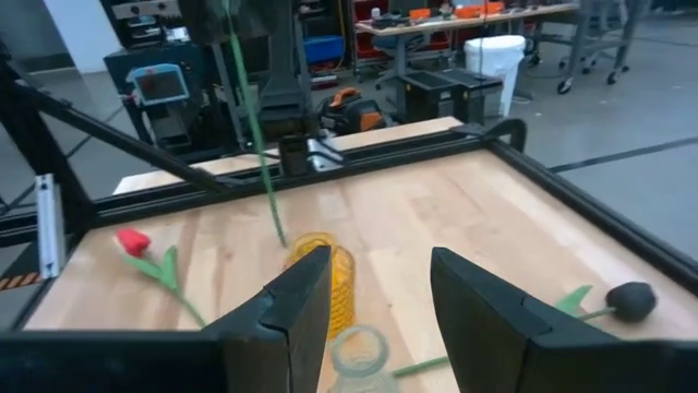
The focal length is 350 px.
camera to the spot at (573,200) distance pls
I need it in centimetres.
49.9
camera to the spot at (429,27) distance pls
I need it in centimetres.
283.9
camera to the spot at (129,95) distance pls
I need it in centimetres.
236.7
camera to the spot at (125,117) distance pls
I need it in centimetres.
357.3
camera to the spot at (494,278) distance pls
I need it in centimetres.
8.2
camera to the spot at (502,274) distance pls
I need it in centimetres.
41.1
